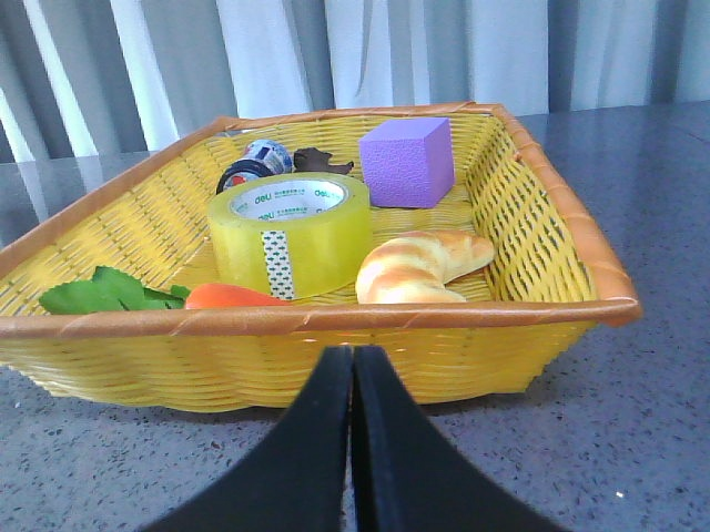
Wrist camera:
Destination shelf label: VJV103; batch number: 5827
Operator: What's the depth to the surface at column 84, row 111 (cm)? A rough figure will do.
Robot: 73 cm.
Operator: What depth would a depth sensor at the camera report for the croissant at column 419, row 266 (cm)? A rough figure will do.
Robot: 29 cm.
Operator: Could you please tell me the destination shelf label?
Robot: VJV103
Operator: Does the surface at column 216, row 447 lie beyond 54 cm of the camera?
Robot: No.
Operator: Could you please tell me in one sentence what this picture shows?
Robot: The picture shows a woven basket holding an assortment of objects, including a roll of tape, a croissant and a purple block, on a speckled grey surface.
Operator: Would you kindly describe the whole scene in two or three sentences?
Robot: A yellow woven basket with a brown rim sits on a speckled grey surface, with pale vertical folds like a curtain behind it. Inside are a yellow roll of tape, a purple block, a croissant, an orange item with green leaves beside it, and a couple of darker items at the back. A dark gripper part reaches in from the bottom of the view.
